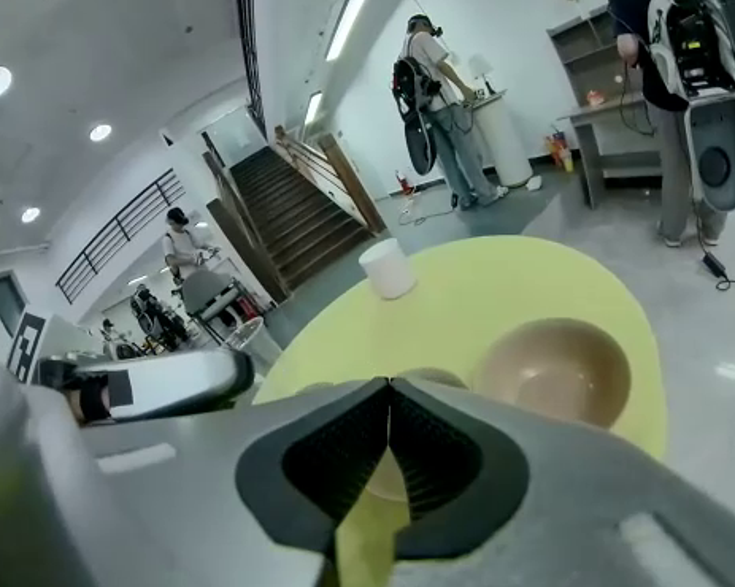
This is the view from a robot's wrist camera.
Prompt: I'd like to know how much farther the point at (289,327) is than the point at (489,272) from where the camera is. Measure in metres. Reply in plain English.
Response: Subtracting the depth of the point at (489,272) from that of the point at (289,327) gives 1.57 metres.

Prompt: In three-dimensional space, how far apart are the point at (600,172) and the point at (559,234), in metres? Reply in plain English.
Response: From the point at (600,172) to the point at (559,234) it is 0.71 metres.

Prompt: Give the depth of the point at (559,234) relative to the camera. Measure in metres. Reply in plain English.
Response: Measured from the camera, the point at (559,234) is 1.25 metres away.

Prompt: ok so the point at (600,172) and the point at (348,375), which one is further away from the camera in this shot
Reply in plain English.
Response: Between the point at (600,172) and the point at (348,375), the one lying at greater depth is the point at (600,172).

